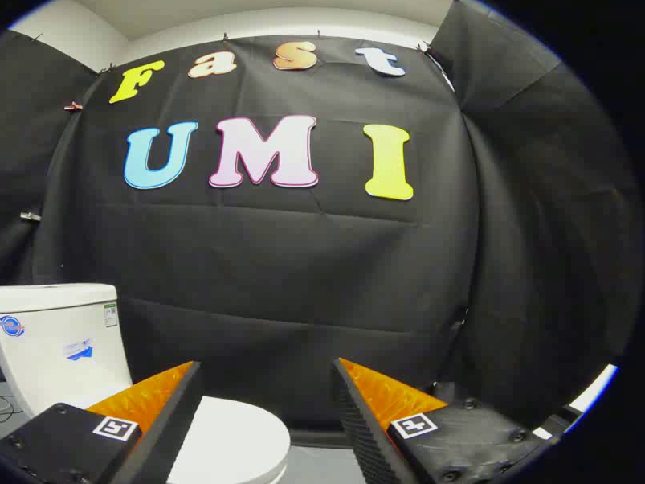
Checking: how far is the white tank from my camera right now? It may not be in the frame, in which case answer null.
approximately 26.1 centimetres
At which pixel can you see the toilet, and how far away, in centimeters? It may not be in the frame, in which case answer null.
(85, 376), 30.9 centimetres
